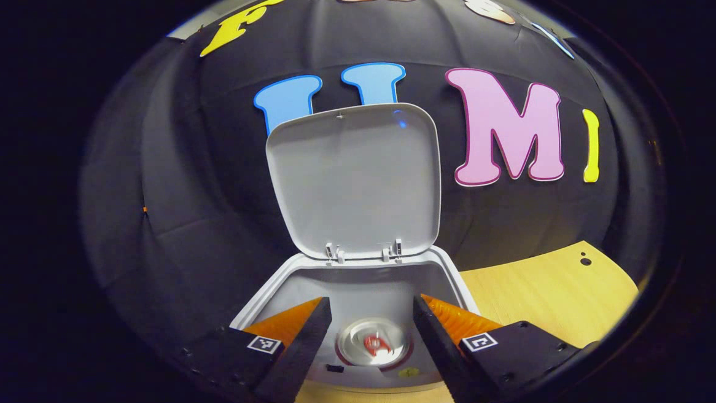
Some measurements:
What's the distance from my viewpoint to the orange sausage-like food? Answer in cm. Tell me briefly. This photo doesn't show any orange sausage-like food.
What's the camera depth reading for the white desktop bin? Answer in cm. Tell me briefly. 17.1 cm from the camera.
